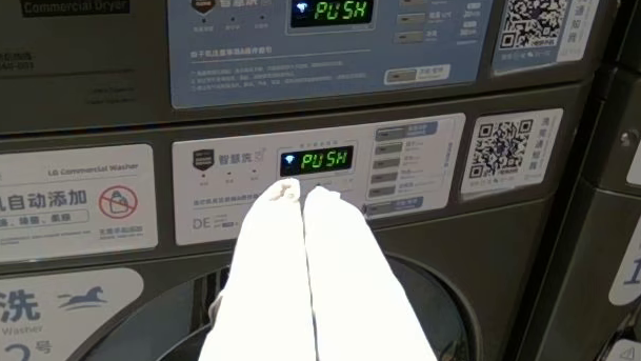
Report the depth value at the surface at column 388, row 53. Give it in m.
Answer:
0.61
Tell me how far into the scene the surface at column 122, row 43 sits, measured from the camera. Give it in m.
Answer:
0.52
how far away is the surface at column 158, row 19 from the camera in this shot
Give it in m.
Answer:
0.52
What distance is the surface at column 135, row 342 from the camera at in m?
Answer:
0.67
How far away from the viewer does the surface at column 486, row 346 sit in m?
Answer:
0.89
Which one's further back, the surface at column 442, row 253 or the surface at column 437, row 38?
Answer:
surface at column 442, row 253
